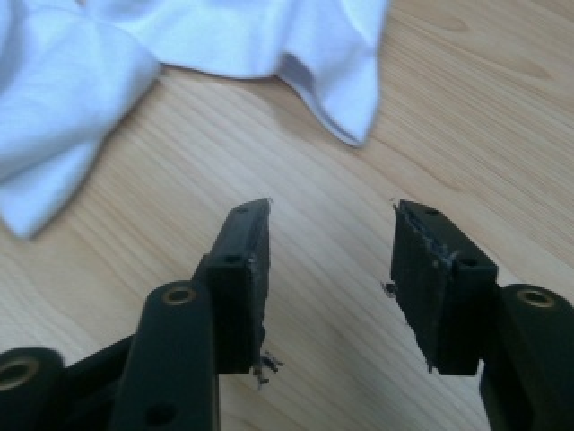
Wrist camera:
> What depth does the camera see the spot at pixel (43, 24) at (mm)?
Roughly 186 millimeters.
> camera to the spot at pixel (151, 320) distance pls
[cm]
Roughly 6.4 centimeters.
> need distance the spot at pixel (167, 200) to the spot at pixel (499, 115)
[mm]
Roughly 161 millimeters.
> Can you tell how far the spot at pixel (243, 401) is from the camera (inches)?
Roughly 5.1 inches.
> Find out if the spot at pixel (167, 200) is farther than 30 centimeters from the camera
No.
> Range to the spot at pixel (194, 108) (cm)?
Roughly 17.6 centimeters.
